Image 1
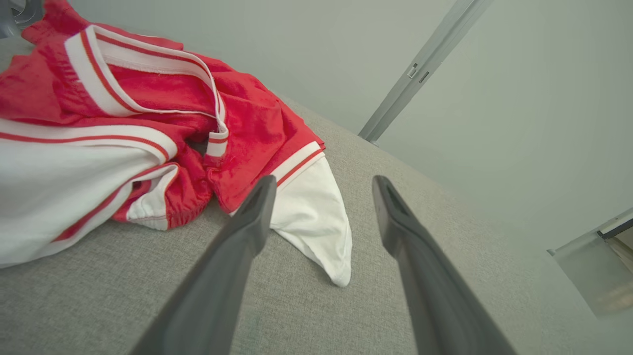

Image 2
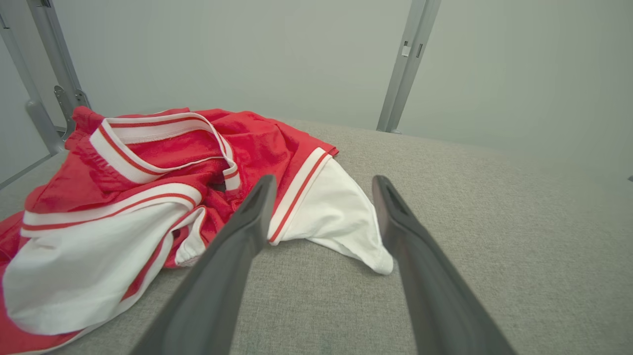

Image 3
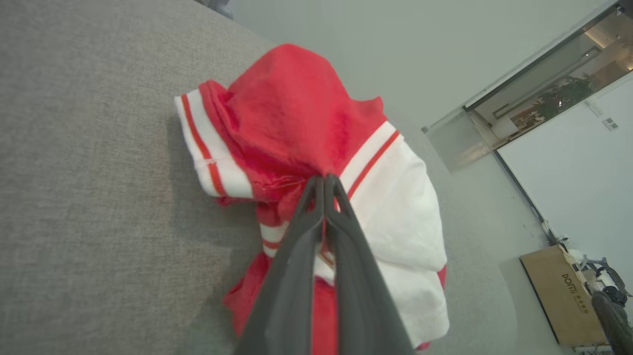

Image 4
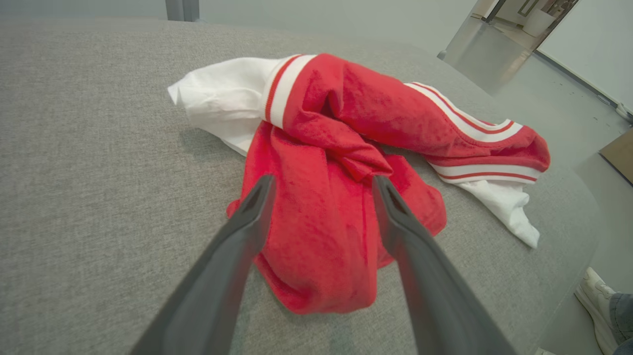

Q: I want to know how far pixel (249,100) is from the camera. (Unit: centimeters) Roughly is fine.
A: It's 14 cm away.
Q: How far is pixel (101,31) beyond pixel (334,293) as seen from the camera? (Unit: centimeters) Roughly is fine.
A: Depth difference is 12 cm.
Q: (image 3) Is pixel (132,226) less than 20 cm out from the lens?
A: Yes
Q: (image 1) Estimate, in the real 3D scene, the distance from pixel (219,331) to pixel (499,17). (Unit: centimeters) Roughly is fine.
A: Best guess: 82 cm.
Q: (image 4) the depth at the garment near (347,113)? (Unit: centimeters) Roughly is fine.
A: Its depth is about 15 cm.
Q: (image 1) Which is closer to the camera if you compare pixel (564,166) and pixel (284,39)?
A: Pixel (284,39) is closer.
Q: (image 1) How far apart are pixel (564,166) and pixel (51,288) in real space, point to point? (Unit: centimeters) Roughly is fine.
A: Around 118 cm, point to point.
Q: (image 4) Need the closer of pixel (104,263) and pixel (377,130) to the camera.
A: Pixel (104,263) is nearer the lens.
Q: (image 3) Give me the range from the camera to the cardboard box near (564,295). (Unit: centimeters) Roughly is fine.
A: I'd say 145 cm.
